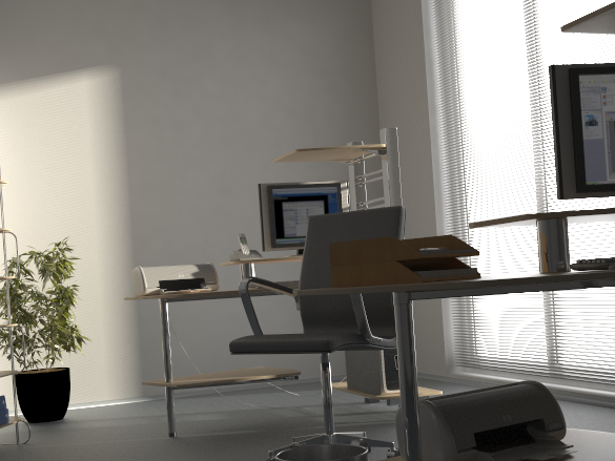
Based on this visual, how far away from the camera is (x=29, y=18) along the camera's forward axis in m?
6.37

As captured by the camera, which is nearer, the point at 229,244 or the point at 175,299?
the point at 175,299

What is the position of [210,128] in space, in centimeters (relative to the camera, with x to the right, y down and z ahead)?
(-69, -73, 675)

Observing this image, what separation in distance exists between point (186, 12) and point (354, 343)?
390cm

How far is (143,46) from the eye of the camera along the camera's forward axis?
6.62 metres

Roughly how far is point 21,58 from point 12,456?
2.93 metres

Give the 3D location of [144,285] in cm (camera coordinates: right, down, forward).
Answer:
(-85, 29, 488)

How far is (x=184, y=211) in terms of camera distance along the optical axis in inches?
261

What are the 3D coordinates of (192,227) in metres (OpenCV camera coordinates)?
(-0.81, -0.02, 6.65)

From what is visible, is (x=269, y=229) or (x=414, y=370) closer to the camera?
(x=414, y=370)

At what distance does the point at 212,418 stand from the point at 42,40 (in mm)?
2868

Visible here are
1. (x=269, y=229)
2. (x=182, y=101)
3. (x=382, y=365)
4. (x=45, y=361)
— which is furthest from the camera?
(x=182, y=101)

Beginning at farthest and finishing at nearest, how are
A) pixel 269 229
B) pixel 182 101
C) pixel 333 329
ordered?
pixel 182 101
pixel 269 229
pixel 333 329

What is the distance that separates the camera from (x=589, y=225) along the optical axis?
515cm

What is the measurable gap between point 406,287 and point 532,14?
3816 mm

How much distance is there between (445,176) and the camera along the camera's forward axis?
6400mm

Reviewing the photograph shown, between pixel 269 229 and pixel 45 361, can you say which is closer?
pixel 269 229

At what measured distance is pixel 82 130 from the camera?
6430 mm

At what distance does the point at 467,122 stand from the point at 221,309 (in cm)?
216

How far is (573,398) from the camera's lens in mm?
4993

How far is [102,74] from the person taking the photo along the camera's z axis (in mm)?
6509

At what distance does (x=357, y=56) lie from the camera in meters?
7.19

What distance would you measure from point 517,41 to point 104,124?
9.25 feet
